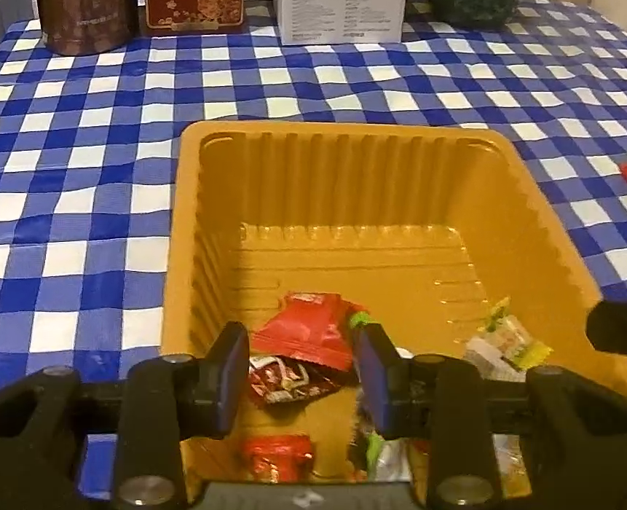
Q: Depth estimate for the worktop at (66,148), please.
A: 16 inches
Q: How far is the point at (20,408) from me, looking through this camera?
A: 3 inches
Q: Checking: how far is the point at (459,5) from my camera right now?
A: 23 inches
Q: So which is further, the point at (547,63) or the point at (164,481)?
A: the point at (547,63)
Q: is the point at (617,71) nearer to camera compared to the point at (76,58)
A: nope
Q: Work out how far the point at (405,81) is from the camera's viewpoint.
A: 20 inches
